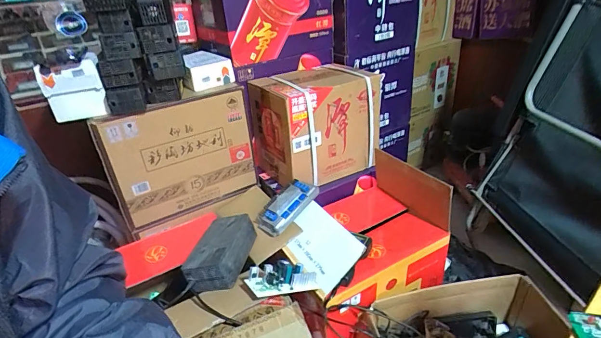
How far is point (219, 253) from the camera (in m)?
0.801
